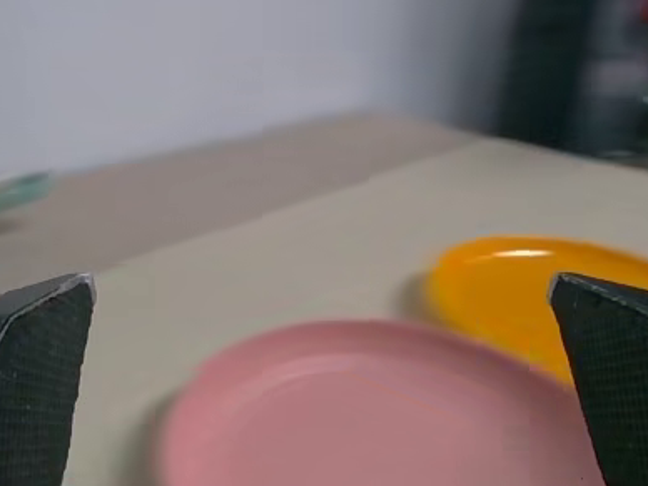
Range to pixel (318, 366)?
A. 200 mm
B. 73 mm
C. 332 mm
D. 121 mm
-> C
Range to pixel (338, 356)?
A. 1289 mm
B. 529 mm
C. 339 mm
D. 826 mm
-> C
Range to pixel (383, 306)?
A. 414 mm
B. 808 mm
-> A
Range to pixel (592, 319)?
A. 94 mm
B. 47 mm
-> A
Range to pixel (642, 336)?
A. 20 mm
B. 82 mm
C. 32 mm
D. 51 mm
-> B
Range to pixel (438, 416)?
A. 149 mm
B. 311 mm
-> B
